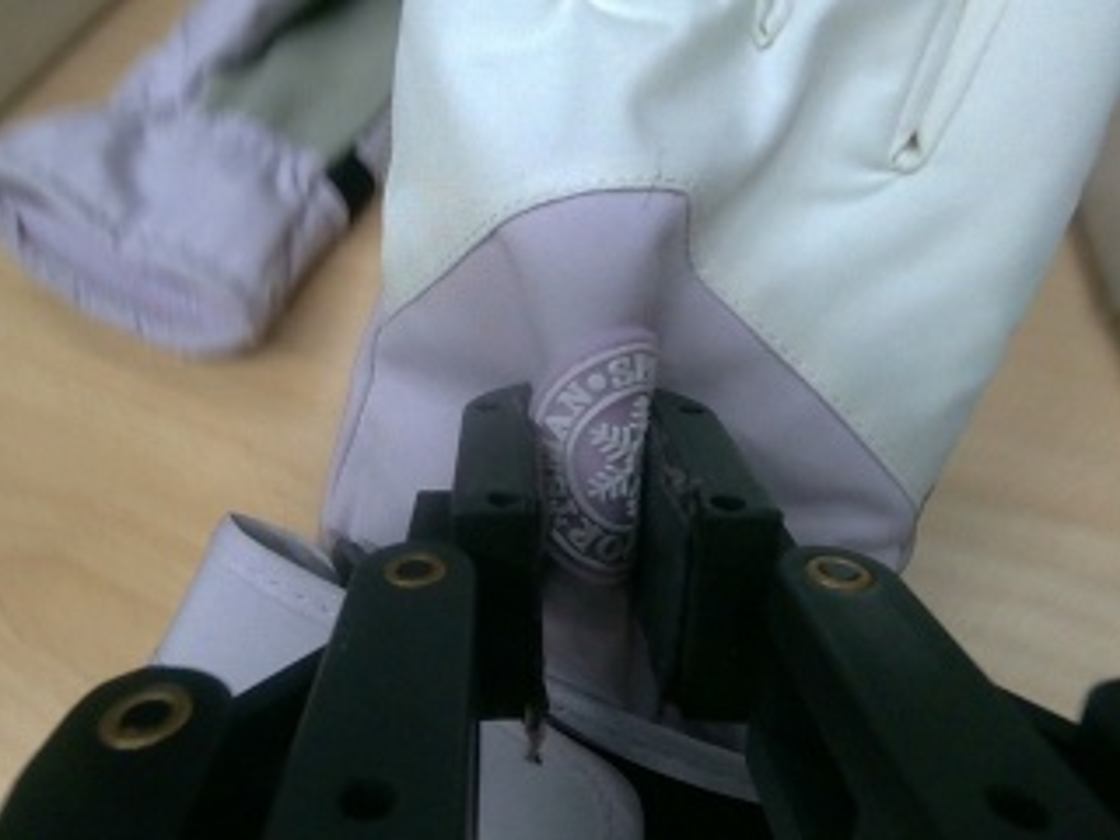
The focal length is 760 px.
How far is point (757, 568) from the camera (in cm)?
7.6
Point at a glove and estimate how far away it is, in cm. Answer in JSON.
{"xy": [733, 197], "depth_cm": 9.5}
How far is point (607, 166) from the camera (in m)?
0.09
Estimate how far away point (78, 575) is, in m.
0.20
